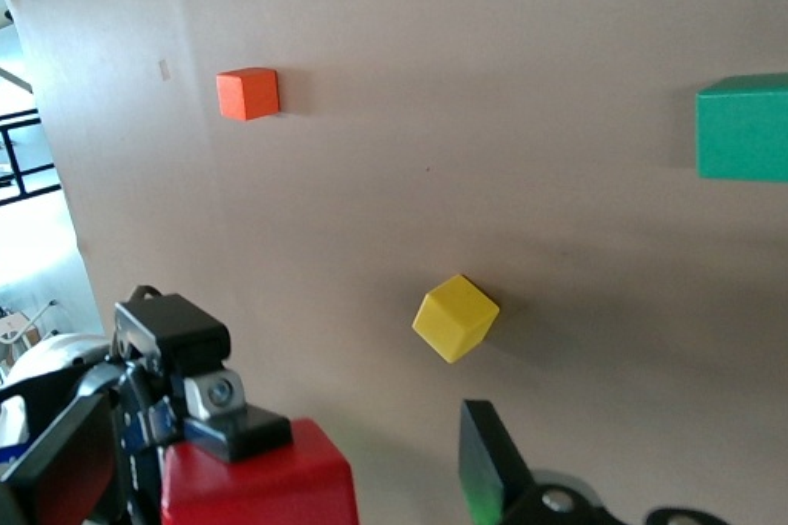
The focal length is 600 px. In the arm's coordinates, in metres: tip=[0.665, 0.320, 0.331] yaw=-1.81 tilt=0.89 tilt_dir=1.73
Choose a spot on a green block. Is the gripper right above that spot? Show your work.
Green block: at (754, 120)
Where the gripper would land: (708, 140)
Error right in the image ≈ 0.031 m
Error up in the image ≈ 0.030 m
Image right, in the arm's axes = (cos(yaw), sin(yaw)) = (cos(-1.81), sin(-1.81)) = (-0.237, -0.972)
Image up, in the arm's axes = (-sin(yaw), cos(yaw)) = (0.972, -0.237)
Move = error right * image right + error up * image up = 0.031 * (-0.237, -0.972) + 0.030 * (0.972, -0.237) = (0.022, -0.037) m
Goal = tip + move = (0.665, 0.320) + (0.022, -0.037) = (0.687, 0.283) m
Length of the move = sqrt(0.022^2 + (-0.037)^2) = 0.043 m
Lined up (within 0.02 m)? 0.043 >= 0.02, so no
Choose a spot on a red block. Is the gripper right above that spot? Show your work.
Red block: at (277, 507)
Where the gripper would land: (708, 140)
Error right in the image ≈ -0.007 m
Error up in the image ≈ -0.043 m
Image right, in the arm's axes = (cos(yaw), sin(yaw)) = (cos(-1.81), sin(-1.81)) = (-0.237, -0.972)
Image up, in the arm's axes = (-sin(yaw), cos(yaw)) = (0.972, -0.237)
Move = error right * image right + error up * image up = -0.007 * (-0.237, -0.972) + (-0.043) * (0.972, -0.237) = (-0.040, 0.017) m
Goal = tip + move = (0.665, 0.320) + (-0.040, 0.017) = (0.625, 0.337) m
Length of the move = sqrt((-0.040)^2 + 0.017^2) = 0.043 m
Lined up (within 0.02 m)? 0.043 >= 0.02, so no
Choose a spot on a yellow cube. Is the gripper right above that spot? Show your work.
Yellow cube: at (455, 316)
Where the gripper would land: (708, 140)
Error right in the image ≈ -0.143 m
Error up in the image ≈ -0.186 m
Image right, in the arm's axes = (cos(yaw), sin(yaw)) = (cos(-1.81), sin(-1.81)) = (-0.237, -0.972)
Image up, in the arm's axes = (-sin(yaw), cos(yaw)) = (0.972, -0.237)
Move = error right * image right + error up * image up = -0.143 * (-0.237, -0.972) + (-0.186) * (0.972, -0.237) = (-0.147, 0.183) m
Goal = tip + move = (0.665, 0.320) + (-0.147, 0.183) = (0.518, 0.503) m
Length of the move = sqrt((-0.147)^2 + 0.183^2) = 0.235 m
Lined up (within 0.02 m)? 0.235 >= 0.02, so no
